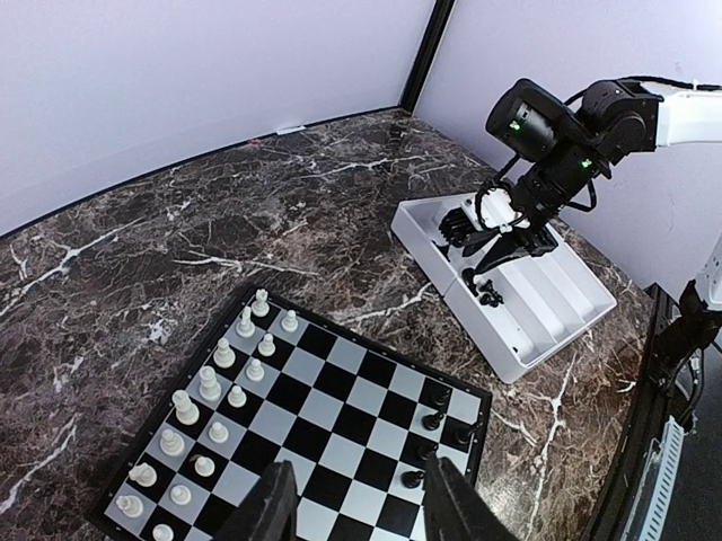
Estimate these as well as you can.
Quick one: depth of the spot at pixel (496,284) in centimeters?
approximately 49.2 cm

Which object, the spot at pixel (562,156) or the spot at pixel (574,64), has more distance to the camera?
the spot at pixel (574,64)

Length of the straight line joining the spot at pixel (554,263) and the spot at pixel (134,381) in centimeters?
approximately 60.9 cm

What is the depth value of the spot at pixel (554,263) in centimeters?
approximately 57.9 cm

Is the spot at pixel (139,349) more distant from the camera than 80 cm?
nope

